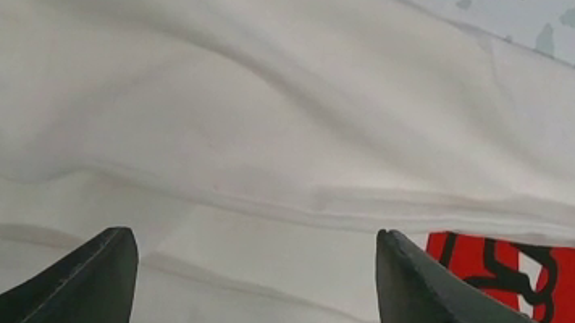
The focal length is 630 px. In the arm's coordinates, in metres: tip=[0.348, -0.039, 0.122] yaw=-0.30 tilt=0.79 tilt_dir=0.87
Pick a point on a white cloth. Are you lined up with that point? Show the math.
White cloth: pixel (160, 75)
Where the gripper would land if lowered vertically: (160, 162)
Gap right in the picture ≈ 0.000 m
Gap up in the picture ≈ 0.034 m
Picture right, in the arm's axes = (cos(yaw), sin(yaw)) = (cos(-0.30), sin(-0.30)) = (0.955, -0.296)
Picture up, in the arm's axes = (-sin(yaw), cos(yaw)) = (0.296, 0.955)
Move = gap right · picture right + gap up · picture up = 0.000 · (0.955, -0.296) + 0.034 · (0.296, 0.955) = (0.010, 0.032) m
Goal = tip + move = (0.348, -0.039) + (0.010, 0.032) = (0.358, -0.007) m
Length of the move = √(0.010² + 0.032²) = 0.034 m
Lined up (within 0.02 m)? 0.034 ≥ 0.02, so no
